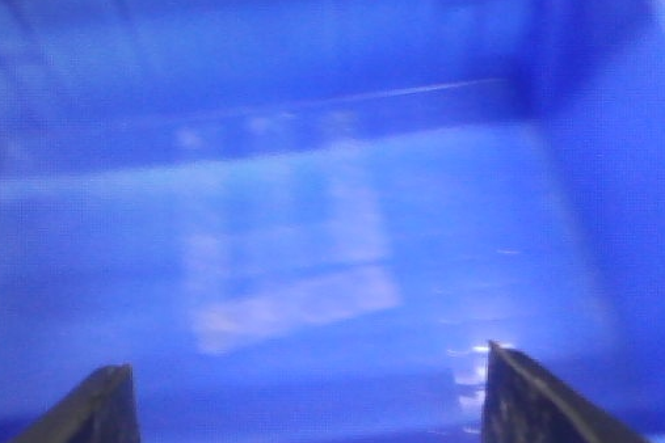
> Along the gripper's forward direction, how far do the fingertips have left to the blue crate at pixel column 276, row 168?
[A] 189 mm
[B] 1086 mm
[C] 606 mm
[D] 338 mm
D
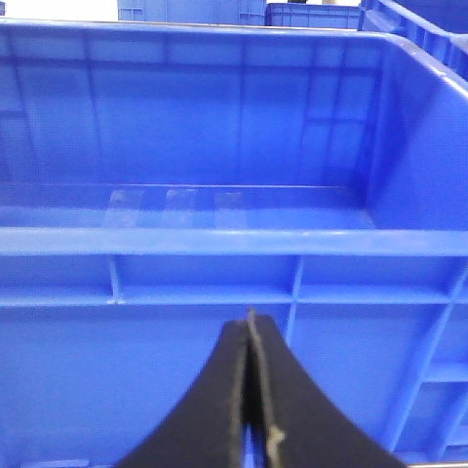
> Along the gripper's forward direction, how far do the fingertips have left to the blue crate at pixel column 141, row 182?
[A] 371 mm
[B] 768 mm
[C] 179 mm
A
